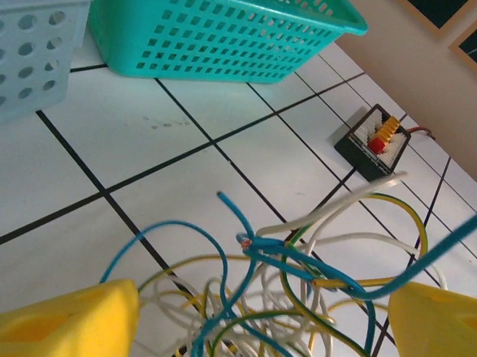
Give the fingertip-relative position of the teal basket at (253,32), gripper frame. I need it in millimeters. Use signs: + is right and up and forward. -6, 64, 213
